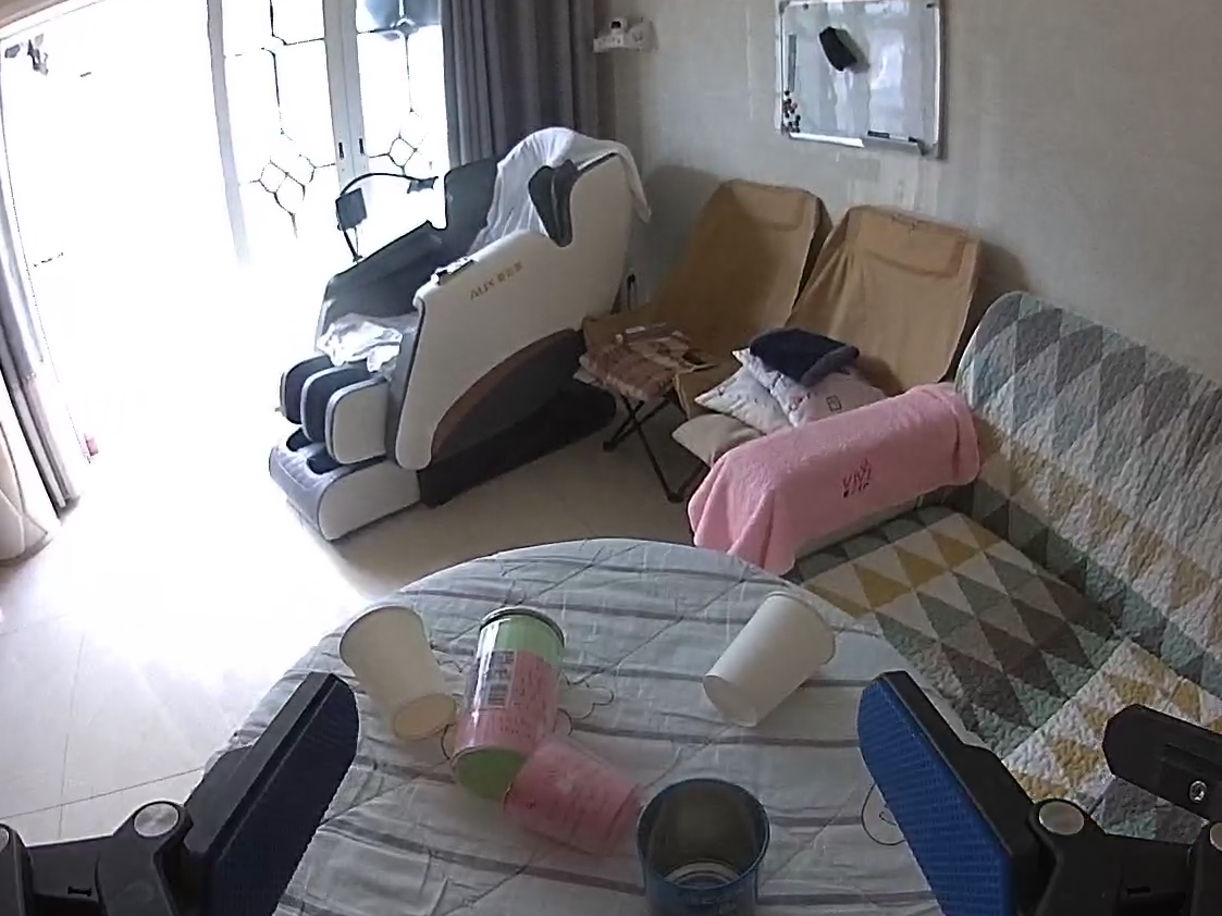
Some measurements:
Question: Which side of the pink cup near (x=572, y=800), right or left in the camera view, faces away from the white paper cup near (x=784, y=647)?
Answer: Left

Question: If detections are sorted by top-left-origin y in ascending order, which comes first, the white paper cup near (x=784, y=647) or the blue tin can near (x=705, y=829)?
Answer: The white paper cup

